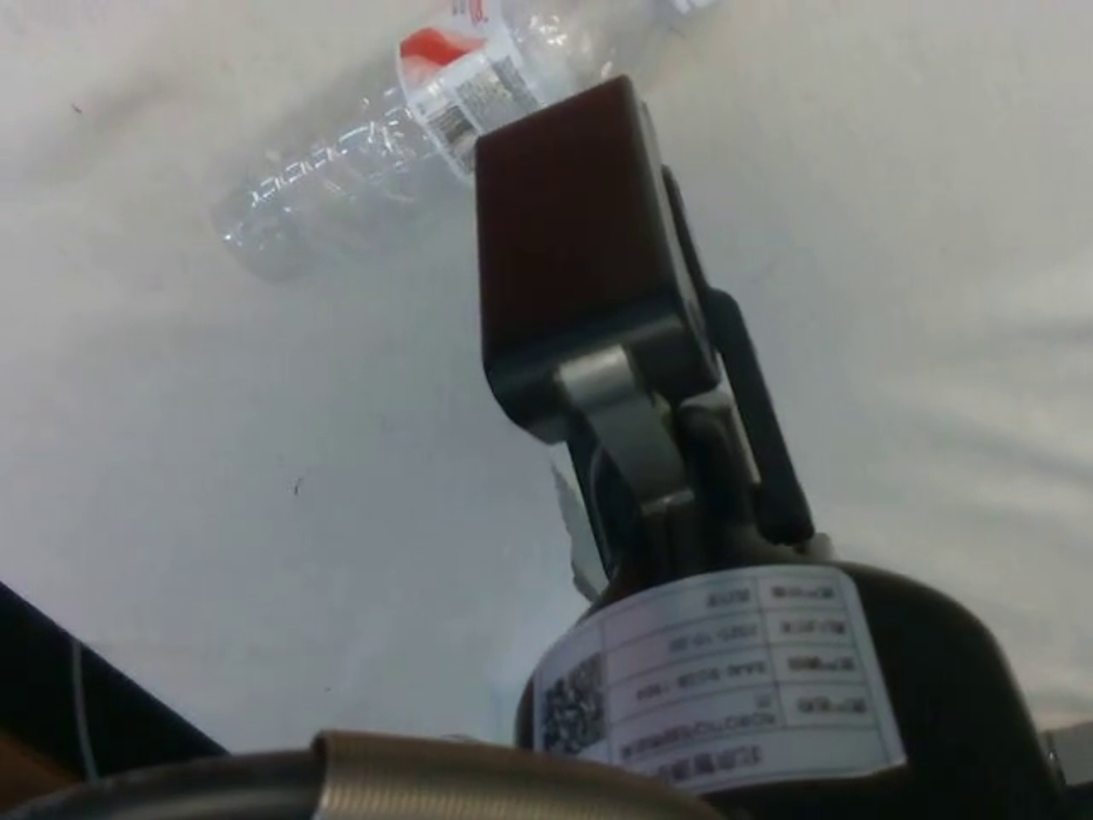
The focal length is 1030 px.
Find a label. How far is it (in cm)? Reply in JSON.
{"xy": [465, 81], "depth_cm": 39.0}
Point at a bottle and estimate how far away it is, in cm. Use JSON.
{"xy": [378, 163], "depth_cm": 42.1}
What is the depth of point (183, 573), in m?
0.680
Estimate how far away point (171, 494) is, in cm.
63.0
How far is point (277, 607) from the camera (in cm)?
70.3
